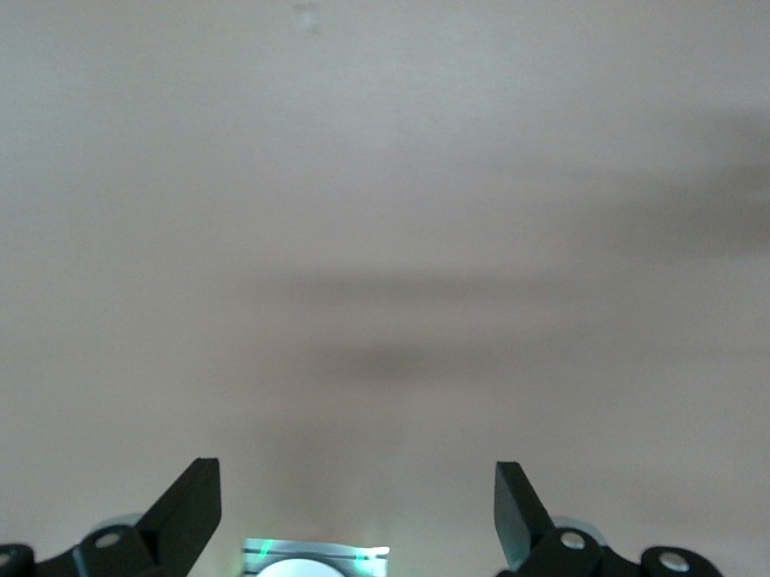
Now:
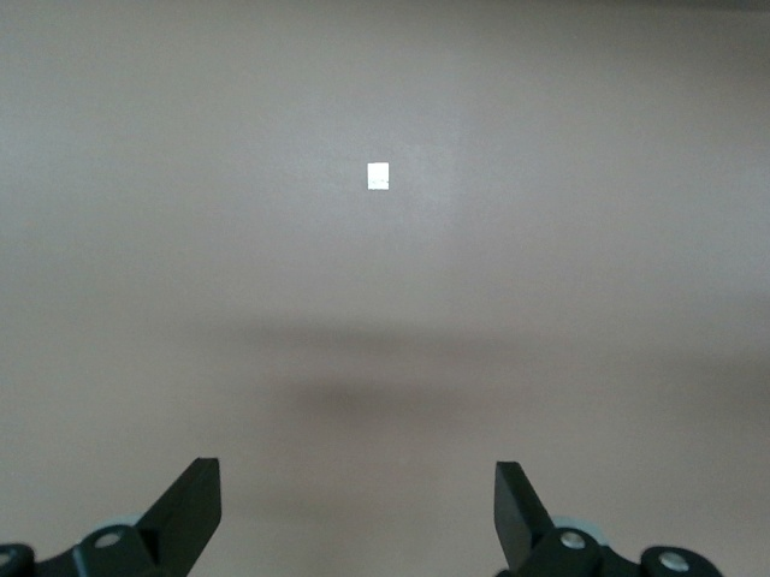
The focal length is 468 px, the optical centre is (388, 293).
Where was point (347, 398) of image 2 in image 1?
[302, 279]
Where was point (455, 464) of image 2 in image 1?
[424, 344]
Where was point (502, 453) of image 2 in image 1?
[475, 330]
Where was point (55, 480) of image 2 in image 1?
[25, 380]
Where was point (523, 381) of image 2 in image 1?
[494, 249]
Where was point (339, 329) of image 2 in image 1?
[286, 204]
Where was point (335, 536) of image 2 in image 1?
[306, 424]
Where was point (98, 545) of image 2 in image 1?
on the gripper
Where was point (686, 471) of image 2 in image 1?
[681, 340]
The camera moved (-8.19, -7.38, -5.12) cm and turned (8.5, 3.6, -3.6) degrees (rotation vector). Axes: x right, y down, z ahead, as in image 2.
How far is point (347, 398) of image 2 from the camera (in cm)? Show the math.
In image 1: (302, 279)
Lens distortion: small
Corrected for the turn = (302, 279) rotated by (-8.5, -3.6, 3.6) degrees = (269, 343)
Parallax in x = 269 - 347 = -78 px
Pixels from centre = 269 - 388 = -119 px
Depth = (focal length * move right - pixels from centre * move ahead) / parallax = (468 * (-8.19) - (-119) * (-5.12)) / (-78) = (-3832.92 - 609.28) / (-78) = -4442.2 / (-78) = 57.0 cm
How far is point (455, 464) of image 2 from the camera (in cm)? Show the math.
In image 1: (424, 344)
Lens distortion: small
Corrected for the turn = (424, 344) rotated by (-8.5, -3.6, 3.6) degrees = (390, 417)
Parallax in x = 390 - 455 = -65 px
Pixels from centre = 390 - 388 = 2 px
Depth = (focal length * move right - pixels from centre * move ahead) / parallax = (468 * (-8.19) - 2 * (-5.12)) / (-65) = (-3832.92 - (-10.24)) / (-65) = -3822.68 / (-65) = 58.8 cm
